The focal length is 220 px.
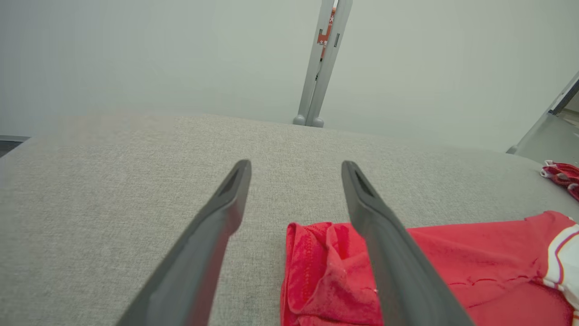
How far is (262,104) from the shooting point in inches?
27.89

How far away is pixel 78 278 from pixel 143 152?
15.5 cm

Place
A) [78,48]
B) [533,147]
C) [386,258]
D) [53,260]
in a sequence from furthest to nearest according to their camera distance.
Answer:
[533,147] > [78,48] > [53,260] > [386,258]

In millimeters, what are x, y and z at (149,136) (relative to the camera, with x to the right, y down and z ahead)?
(-197, -26, 306)

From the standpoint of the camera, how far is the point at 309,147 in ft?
1.142

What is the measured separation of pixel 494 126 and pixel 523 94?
0.146 m

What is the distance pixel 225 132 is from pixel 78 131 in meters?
0.200

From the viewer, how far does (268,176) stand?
0.275 meters

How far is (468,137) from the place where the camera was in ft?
2.966

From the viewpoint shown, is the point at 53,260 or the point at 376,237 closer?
the point at 376,237

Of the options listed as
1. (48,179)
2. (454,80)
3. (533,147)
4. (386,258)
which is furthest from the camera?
(533,147)

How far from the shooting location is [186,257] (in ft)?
0.198

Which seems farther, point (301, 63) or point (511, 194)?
point (301, 63)

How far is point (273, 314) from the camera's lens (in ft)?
0.529

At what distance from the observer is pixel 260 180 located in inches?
10.49

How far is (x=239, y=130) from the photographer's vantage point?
0.359m

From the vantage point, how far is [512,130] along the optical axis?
35.84 inches

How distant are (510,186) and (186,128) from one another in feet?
1.829

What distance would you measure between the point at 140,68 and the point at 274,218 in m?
0.622

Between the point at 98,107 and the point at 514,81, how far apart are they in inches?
55.17

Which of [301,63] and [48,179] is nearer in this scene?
[48,179]

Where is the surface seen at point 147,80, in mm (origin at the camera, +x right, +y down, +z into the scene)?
(-406, -211, 618)

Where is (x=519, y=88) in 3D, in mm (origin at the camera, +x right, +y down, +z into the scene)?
(856, -249, 786)
